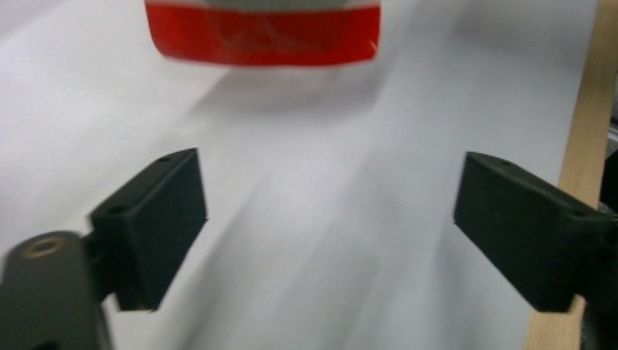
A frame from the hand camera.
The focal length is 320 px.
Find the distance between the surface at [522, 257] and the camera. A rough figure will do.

approx. 8 cm

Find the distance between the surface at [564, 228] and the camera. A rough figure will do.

approx. 7 cm

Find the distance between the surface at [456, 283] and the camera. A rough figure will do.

approx. 12 cm

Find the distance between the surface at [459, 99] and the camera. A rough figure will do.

approx. 17 cm

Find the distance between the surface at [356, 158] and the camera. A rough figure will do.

approx. 14 cm

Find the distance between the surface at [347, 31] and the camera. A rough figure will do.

approx. 14 cm

